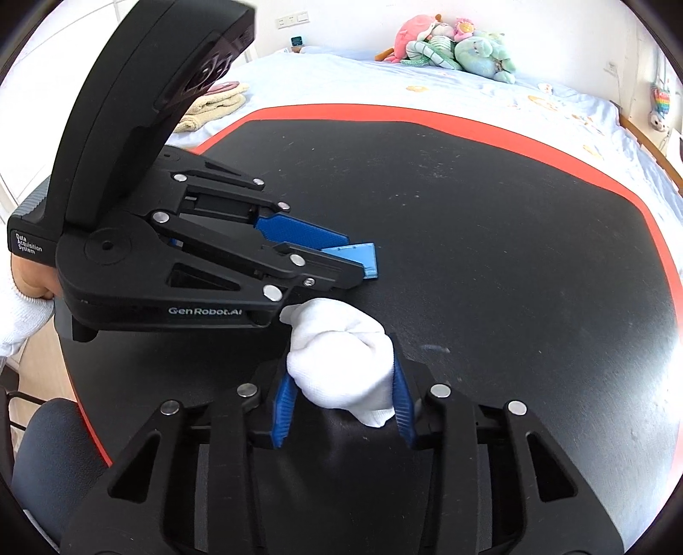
Q: dist point (291, 500) to point (264, 179)? Use cm.
A: 26 centimetres
Q: Give the range difference of point (191, 112) relative to point (264, 179). Use cm.
A: 30 centimetres
Q: How much distance separates the camera from point (482, 191)? Use cm.
A: 20 centimetres
